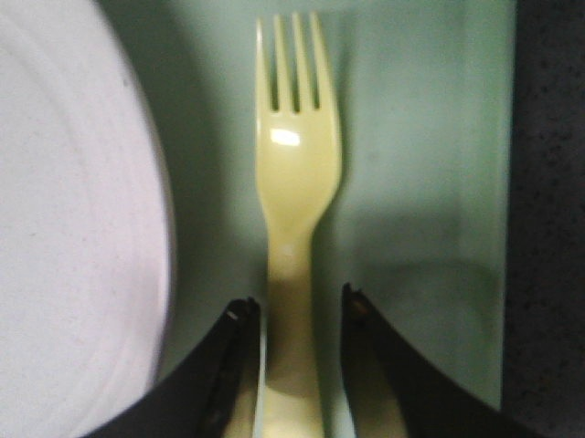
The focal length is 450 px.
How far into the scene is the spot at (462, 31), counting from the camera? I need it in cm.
11.6 cm
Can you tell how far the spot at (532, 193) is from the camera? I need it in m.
0.119 m
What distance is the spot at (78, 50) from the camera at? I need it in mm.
121 mm
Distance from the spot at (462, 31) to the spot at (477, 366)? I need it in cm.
8.9 cm
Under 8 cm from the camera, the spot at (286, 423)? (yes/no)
no
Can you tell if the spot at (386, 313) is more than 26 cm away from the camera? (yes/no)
no
